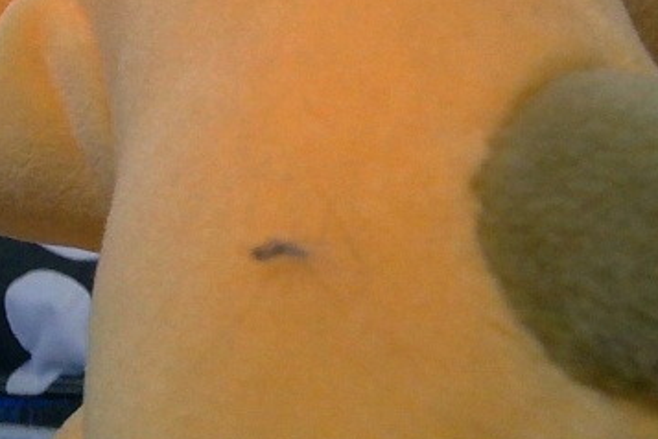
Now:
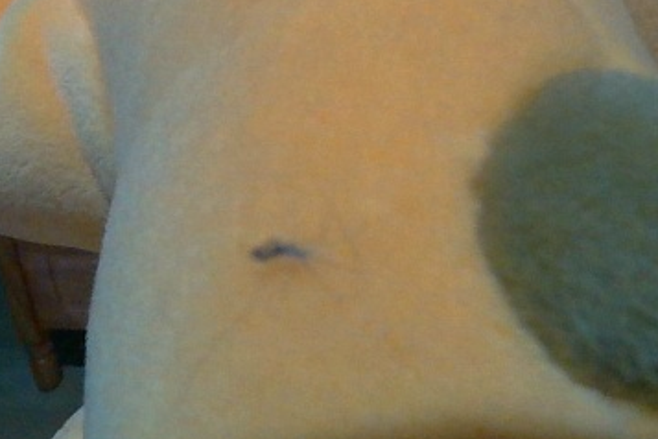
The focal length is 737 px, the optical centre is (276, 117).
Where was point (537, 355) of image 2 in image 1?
moved
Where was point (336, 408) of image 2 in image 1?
moved
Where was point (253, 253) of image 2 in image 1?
moved
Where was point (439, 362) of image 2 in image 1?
moved
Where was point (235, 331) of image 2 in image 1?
moved
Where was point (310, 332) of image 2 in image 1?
moved
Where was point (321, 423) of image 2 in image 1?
moved
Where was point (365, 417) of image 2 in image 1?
moved
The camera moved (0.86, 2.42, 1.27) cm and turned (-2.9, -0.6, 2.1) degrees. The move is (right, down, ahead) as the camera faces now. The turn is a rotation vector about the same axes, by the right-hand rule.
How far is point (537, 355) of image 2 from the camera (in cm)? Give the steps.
Same point in image 1: it moved, so can't triangulate
Depth by eye ~ 6.1 cm
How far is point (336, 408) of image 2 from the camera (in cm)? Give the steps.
Same point in image 1: it moved, so can't triangulate
Depth by eye ~ 6.1 cm
